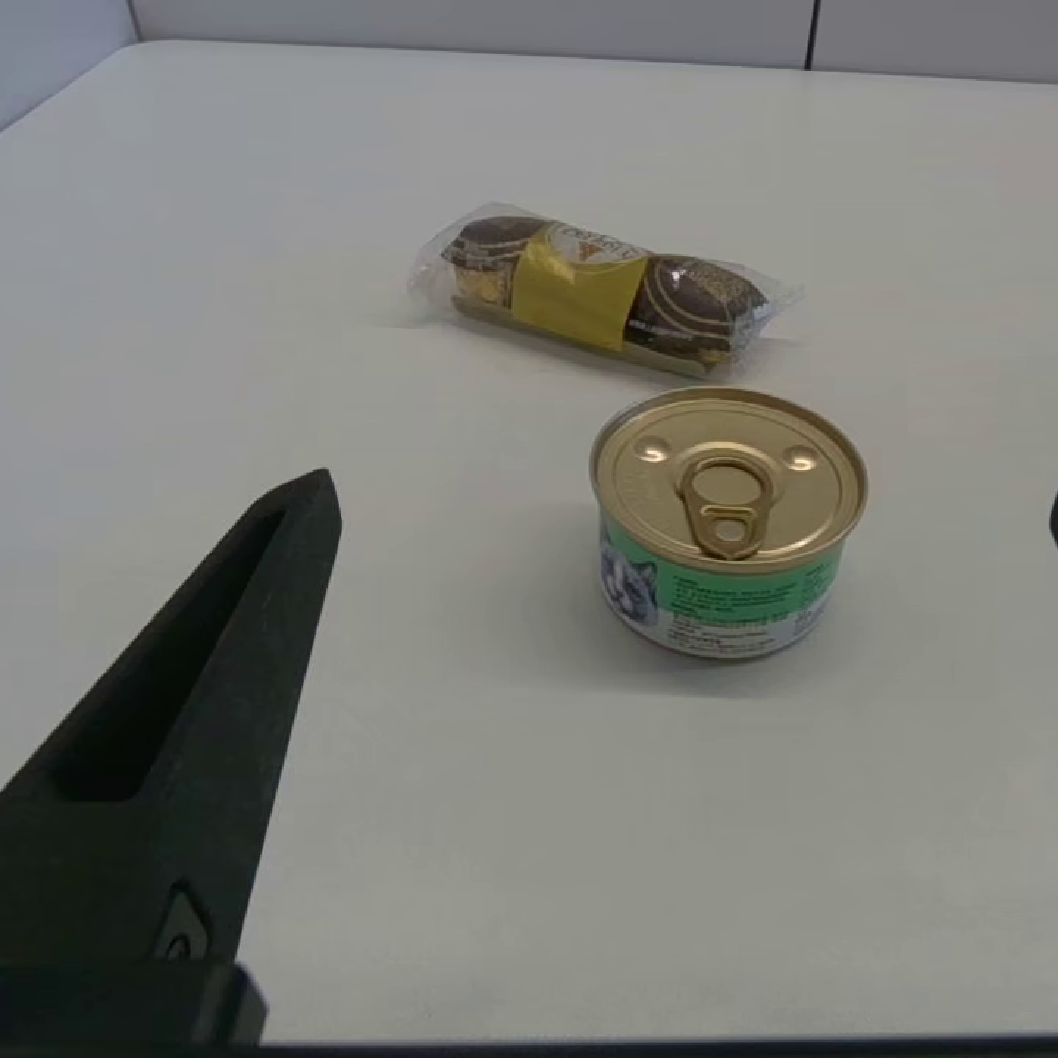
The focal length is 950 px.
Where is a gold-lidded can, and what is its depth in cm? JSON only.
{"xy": [731, 487], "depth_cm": 25.5}
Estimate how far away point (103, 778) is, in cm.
8.3
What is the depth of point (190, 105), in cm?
56.0
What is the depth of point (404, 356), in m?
0.378
